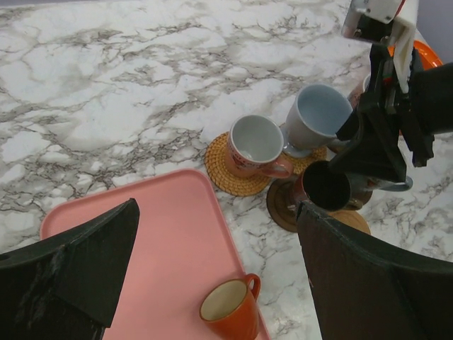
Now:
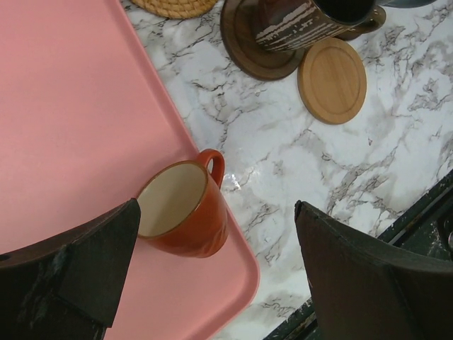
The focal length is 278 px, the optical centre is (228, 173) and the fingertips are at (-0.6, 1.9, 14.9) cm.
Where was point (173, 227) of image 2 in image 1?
[222, 316]
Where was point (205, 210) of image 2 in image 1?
[243, 310]
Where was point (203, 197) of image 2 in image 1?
[243, 302]
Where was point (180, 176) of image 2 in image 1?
[232, 288]
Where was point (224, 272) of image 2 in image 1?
out of view
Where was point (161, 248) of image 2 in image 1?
[215, 330]
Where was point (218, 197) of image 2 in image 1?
[252, 304]
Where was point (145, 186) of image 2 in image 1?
[210, 292]
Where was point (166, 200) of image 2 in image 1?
[222, 302]
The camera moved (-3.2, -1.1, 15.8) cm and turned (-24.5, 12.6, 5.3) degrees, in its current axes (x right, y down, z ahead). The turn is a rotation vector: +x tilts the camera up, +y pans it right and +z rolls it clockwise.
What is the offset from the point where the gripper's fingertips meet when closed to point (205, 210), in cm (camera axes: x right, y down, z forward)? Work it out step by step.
Same point in image 1: (243, 310)
Lens distortion: small
Corrected for the turn = (243, 310) rotated by (24.5, -12.6, -5.3) degrees = (188, 183)
Shift in y = 183 - 210 = -27 px
Pixels from centre = 183 - 173 = 10 px
Depth = (focal length * move down - pixels from centre * move ahead) / shift = (278 * (-1.1) - 10 * 15.8) / (-27) = (-305.8 - 158) / (-27) = -463.8 / (-27) = 17.2 cm
Right of the camera = (x - centre x) * depth / focal length = (205 - 228) * 17.2 / 278 = -1.4 cm
Down from the camera = (y - centre y) * depth / focal length = (210 - 173) * 17.2 / 278 = 2.3 cm
From the fingertips = (right, down, depth) - fingertips = (-1.4, 2.3, 17.2) - (-0.6, 1.9, 14.9) = (-0.8, 0.4, 2.3) cm
Would closing now pinch that exact spot? no
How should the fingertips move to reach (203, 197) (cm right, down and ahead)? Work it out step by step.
Same point in image 1: (243, 302)
Lens distortion: small, but the shift is too small to rely on once the turn is undone
Depth ~ 16.8 cm
Right of the camera = (x - centre x) * depth / focal length = (203 - 228) * 16.8 / 278 = -1.5 cm
Down from the camera = (y - centre y) * depth / focal length = (197 - 173) * 16.8 / 278 = 1.5 cm
From the fingertips = (right, down, depth) - fingertips = (-1.5, 1.5, 16.8) - (-0.6, 1.9, 14.9) = (-0.9, -0.4, 1.9) cm
Would closing now pinch that exact spot? no
